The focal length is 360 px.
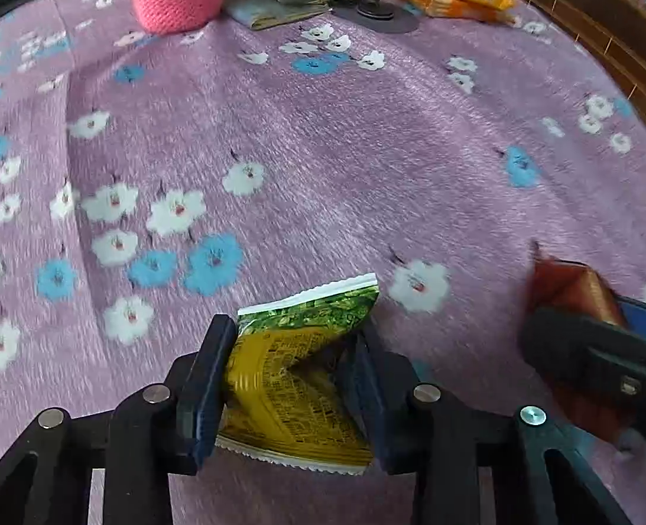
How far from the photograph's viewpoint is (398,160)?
0.604 ft

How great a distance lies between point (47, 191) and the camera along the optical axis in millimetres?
154

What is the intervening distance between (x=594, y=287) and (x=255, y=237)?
137mm

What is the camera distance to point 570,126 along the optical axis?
0.212 m

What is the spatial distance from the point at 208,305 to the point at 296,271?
3.9cm

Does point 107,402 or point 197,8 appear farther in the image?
point 197,8

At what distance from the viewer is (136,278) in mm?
140

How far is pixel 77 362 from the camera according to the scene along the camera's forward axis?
0.391 ft

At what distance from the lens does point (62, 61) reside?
0.756ft

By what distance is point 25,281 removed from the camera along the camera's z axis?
0.131 metres

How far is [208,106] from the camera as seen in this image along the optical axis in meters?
0.195

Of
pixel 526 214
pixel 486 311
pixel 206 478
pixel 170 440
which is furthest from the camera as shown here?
pixel 526 214

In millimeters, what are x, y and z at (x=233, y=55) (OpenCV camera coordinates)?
(-62, -147, 226)

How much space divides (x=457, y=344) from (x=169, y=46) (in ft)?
0.939

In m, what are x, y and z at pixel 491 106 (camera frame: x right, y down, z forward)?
(0.119, -0.104, 0.216)

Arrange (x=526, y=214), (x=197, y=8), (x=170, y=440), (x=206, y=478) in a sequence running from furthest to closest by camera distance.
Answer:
(x=197, y=8) > (x=526, y=214) > (x=206, y=478) > (x=170, y=440)

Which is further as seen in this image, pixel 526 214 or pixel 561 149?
pixel 561 149

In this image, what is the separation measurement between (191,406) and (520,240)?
16.1 centimetres

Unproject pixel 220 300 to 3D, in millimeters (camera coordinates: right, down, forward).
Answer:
(-40, 15, 140)

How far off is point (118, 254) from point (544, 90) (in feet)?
1.038

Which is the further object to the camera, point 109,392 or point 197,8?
point 197,8

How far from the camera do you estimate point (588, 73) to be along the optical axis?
0.818 ft

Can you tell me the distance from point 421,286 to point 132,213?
0.136 metres
